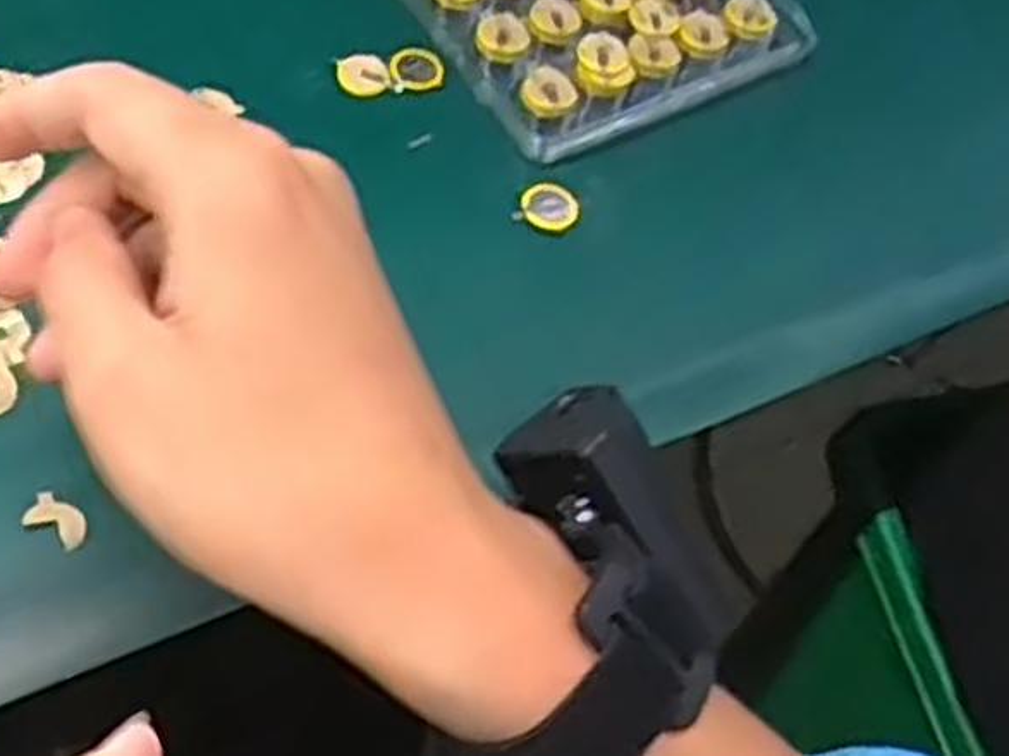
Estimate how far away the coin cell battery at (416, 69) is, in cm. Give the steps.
Endpoints: (387, 68), (445, 68)
Actual size: about 2.2 cm
Size in pixels = 445 - 387 = 58 px
Focal length: about 1250 px
Distance = focal length * actual size / size in pixels = 1250 * 2.2 / 58 = 47.4 cm
